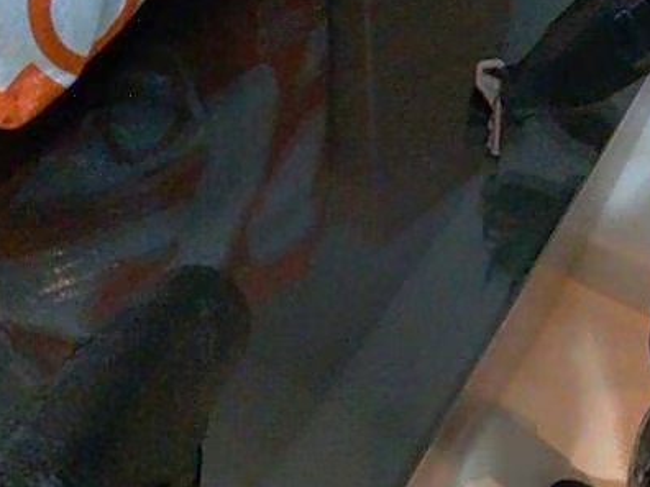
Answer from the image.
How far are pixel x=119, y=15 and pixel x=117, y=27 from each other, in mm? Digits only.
5
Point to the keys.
x=494, y=123
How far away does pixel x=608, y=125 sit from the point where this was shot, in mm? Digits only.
252
